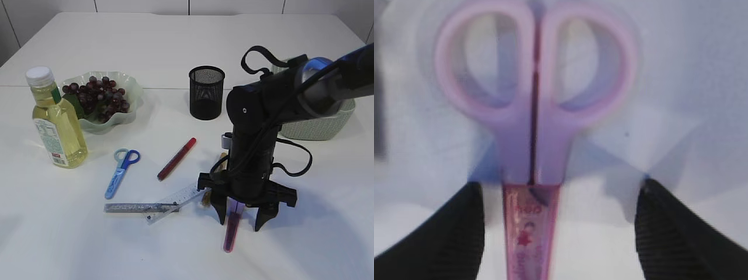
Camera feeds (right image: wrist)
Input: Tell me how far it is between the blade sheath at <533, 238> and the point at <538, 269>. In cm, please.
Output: 1.5 cm.
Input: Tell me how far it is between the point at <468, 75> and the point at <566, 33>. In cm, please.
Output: 3.0 cm.
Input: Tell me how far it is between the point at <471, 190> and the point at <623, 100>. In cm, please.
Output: 5.3 cm.
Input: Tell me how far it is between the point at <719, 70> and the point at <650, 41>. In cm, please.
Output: 2.2 cm.
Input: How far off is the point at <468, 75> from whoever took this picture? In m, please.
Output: 0.099 m.
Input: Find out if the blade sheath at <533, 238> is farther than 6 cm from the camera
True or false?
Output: True.
